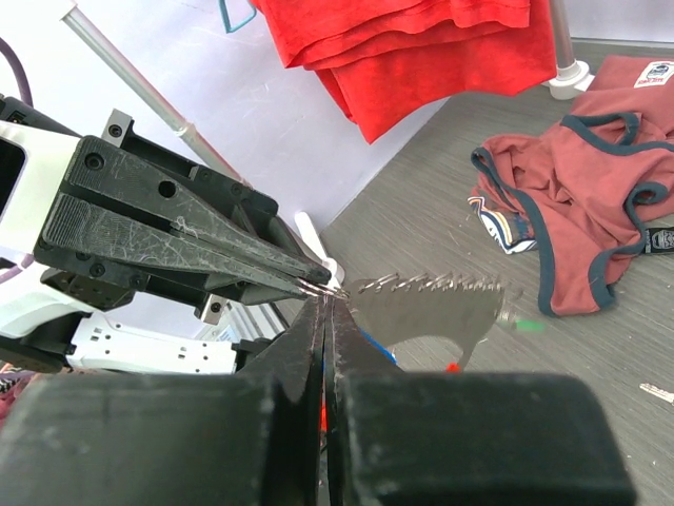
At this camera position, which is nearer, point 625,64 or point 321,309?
point 321,309

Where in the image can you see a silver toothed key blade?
(432, 304)

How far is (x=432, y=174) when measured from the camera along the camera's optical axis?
0.736 m

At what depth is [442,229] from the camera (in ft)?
2.151

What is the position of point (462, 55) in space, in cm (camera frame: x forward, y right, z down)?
(52.7, 16.9, -25.9)

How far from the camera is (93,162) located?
177mm

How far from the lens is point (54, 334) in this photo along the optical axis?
1.539 ft

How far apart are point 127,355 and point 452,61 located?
55.5cm

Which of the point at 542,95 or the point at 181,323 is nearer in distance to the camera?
the point at 542,95

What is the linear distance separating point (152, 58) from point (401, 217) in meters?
0.465

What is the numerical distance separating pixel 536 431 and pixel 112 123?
21.5cm

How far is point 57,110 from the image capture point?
0.593 meters

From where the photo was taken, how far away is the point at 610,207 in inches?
18.71

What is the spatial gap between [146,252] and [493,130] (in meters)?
0.674

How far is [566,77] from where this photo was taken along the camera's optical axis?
635 mm

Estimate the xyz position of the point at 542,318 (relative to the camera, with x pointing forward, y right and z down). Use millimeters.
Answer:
(496, 255, 74)

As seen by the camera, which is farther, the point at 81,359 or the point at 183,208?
the point at 81,359

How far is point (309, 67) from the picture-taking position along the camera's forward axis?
58.2 cm
